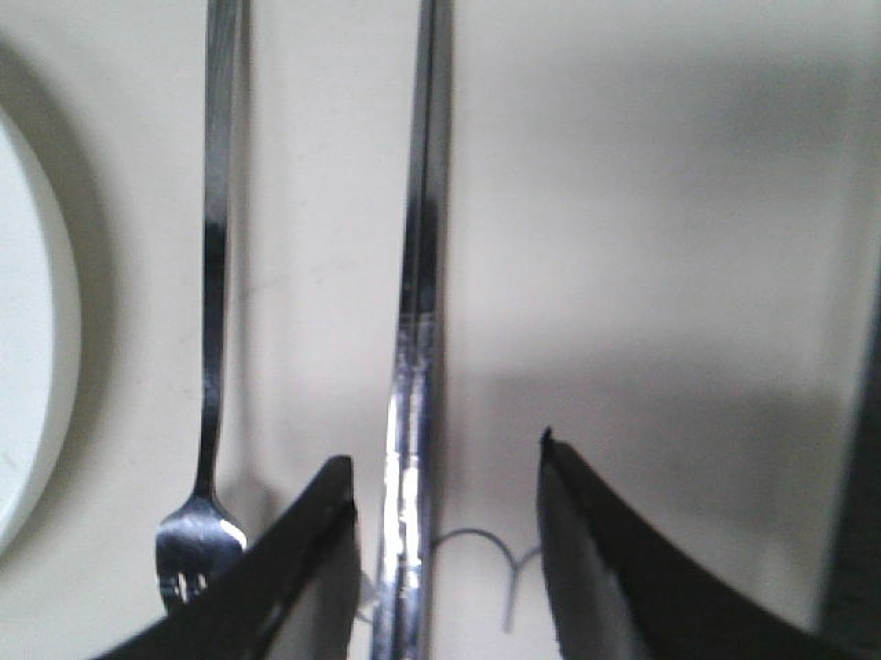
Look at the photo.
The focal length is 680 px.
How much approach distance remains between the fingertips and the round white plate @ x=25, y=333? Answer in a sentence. The forward offset of the round white plate @ x=25, y=333 from the gripper's fingertips along the gripper's pointing direction is 7 cm.
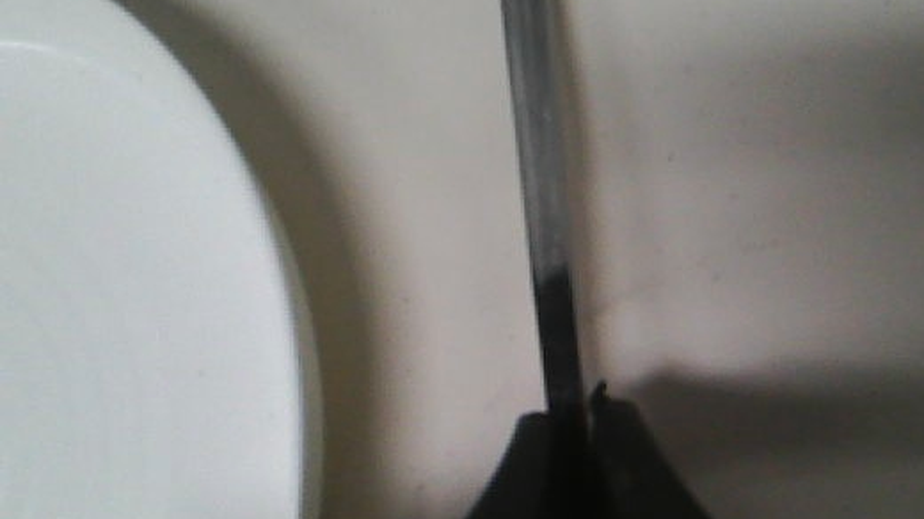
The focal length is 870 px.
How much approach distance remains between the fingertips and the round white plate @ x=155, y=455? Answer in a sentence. The forward offset of the round white plate @ x=155, y=455 from the gripper's fingertips along the gripper's pointing direction is 3 cm.
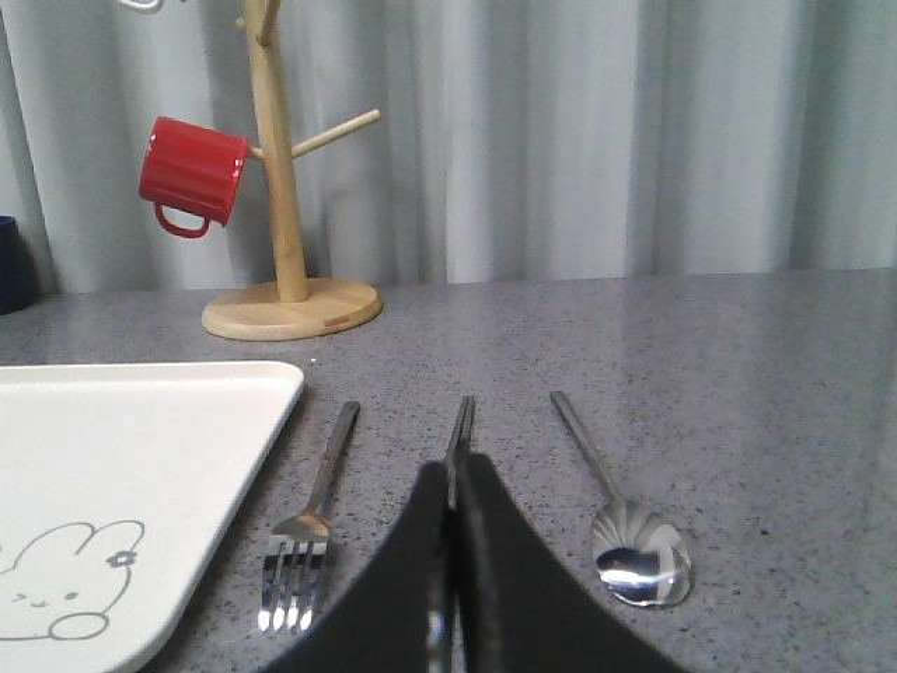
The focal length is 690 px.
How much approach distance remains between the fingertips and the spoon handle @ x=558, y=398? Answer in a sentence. The forward offset of the spoon handle @ x=558, y=398 from the gripper's fingertips along the gripper's pointing direction is 27 cm.
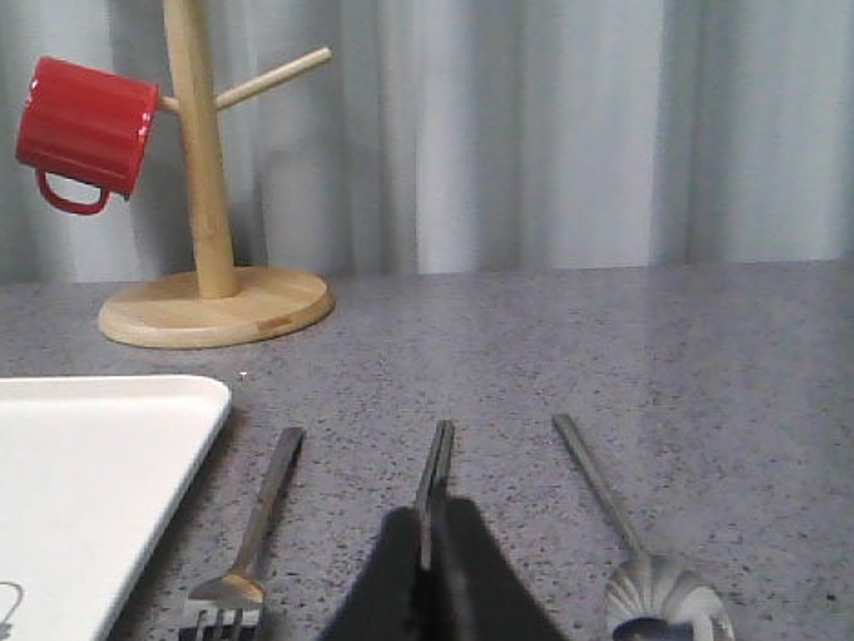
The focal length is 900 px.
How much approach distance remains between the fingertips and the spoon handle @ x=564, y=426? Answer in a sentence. The forward offset of the spoon handle @ x=564, y=426 from the gripper's fingertips along the gripper's pointing direction is 27 cm.
